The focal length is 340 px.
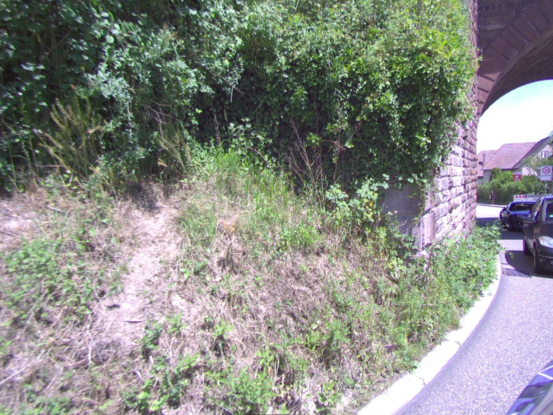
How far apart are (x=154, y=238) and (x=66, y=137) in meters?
1.14

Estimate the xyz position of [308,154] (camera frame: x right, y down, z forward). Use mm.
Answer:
(400, -630, 4226)

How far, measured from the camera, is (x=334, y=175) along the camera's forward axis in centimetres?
424

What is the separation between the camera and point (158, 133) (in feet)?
11.0

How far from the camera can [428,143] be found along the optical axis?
3.89m

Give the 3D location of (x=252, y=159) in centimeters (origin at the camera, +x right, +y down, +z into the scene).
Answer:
(-30, -57, 426)

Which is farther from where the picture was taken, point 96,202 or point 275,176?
point 275,176

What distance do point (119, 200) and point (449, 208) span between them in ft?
16.9

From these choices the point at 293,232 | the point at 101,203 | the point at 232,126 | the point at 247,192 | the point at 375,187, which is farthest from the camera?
the point at 375,187

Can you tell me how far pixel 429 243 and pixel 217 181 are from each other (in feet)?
9.13

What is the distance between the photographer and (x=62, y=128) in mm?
2730

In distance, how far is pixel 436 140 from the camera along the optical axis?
4.37 metres

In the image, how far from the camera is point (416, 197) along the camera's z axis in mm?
4012

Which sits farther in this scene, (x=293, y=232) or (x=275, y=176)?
(x=275, y=176)

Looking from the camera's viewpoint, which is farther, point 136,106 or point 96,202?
point 136,106

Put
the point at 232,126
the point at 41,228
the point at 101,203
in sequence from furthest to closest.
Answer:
the point at 232,126 → the point at 101,203 → the point at 41,228

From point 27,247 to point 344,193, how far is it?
3178mm

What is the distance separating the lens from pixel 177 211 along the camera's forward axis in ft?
9.83

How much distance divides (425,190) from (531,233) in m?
6.30

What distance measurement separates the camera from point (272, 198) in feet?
12.1

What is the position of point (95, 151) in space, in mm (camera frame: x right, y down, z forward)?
(-1715, -514, 3228)

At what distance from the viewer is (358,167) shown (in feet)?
13.6

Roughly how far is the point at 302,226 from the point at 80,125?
2291 millimetres
